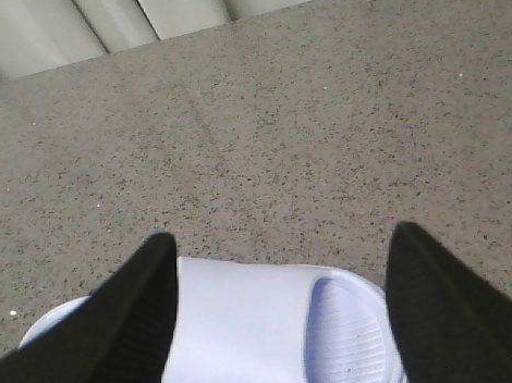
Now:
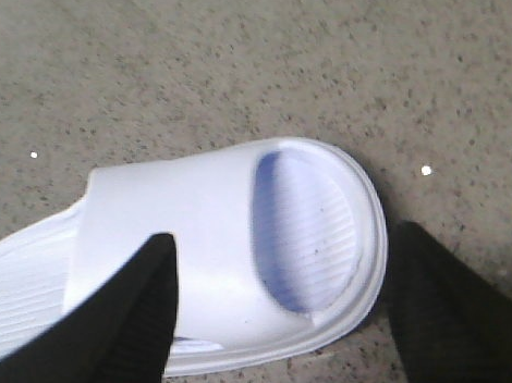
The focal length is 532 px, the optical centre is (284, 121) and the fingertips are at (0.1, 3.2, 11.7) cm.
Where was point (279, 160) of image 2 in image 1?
[328, 286]
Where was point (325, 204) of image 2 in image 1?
[362, 331]
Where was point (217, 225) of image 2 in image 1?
[277, 327]
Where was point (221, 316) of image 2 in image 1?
out of view
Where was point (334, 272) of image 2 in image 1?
out of view
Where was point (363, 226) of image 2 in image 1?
[393, 356]
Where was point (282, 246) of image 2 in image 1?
[319, 359]
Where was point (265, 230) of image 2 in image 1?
[310, 342]
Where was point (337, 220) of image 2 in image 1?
[370, 347]
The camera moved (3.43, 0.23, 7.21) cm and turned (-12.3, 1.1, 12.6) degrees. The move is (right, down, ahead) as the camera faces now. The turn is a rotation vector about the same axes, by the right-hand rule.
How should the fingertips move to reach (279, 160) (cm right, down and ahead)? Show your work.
Same point in image 1: (328, 286)
Lens distortion: small
Corrected for the turn = (328, 286) rotated by (12.3, -1.1, -12.6) degrees = (338, 156)
Disparity in x = 338 - 279 = 59 px
Pixels from centre = 338 - 284 = 54 px
Depth = (focal length * move right - pixels from centre * move ahead) / disparity = (532 * 3.43 - 54 * 7.21) / 59 = (1824.76 - 389.34) / 59 = 1435.42 / 59 = 24.3 cm
Right of the camera = (x - centre x) * depth / focal length = (279 - 284) * 24.3 / 532 = -0.2 cm
Down from the camera = (y - centre y) * depth / focal length = (160 - 121) * 24.3 / 532 = 1.8 cm
From the fingertips = (right, down, depth) - fingertips = (-0.2, 1.8, 24.3) - (0.1, 3.2, 11.7) = (-0.3, -1.4, 12.6) cm
Between the fingers? no
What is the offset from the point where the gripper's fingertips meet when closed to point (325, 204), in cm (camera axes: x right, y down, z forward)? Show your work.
Same point in image 1: (362, 331)
Lens distortion: small
Corrected for the turn = (362, 331) rotated by (12.3, -1.1, -12.6) degrees = (377, 189)
Disparity in x = 377 - 325 = 52 px
Pixels from centre = 377 - 284 = 93 px
Depth = (focal length * move right - pixels from centre * move ahead) / disparity = (532 * 3.43 - 93 * 7.21) / 52 = (1824.76 - 670.53) / 52 = 1154.23 / 52 = 22.2 cm
Right of the camera = (x - centre x) * depth / focal length = (325 - 284) * 22.2 / 532 = 1.7 cm
Down from the camera = (y - centre y) * depth / focal length = (204 - 121) * 22.2 / 532 = 3.5 cm
From the fingertips = (right, down, depth) - fingertips = (1.7, 3.5, 22.2) - (0.1, 3.2, 11.7) = (1.6, 0.3, 10.5) cm
Between the fingers? no
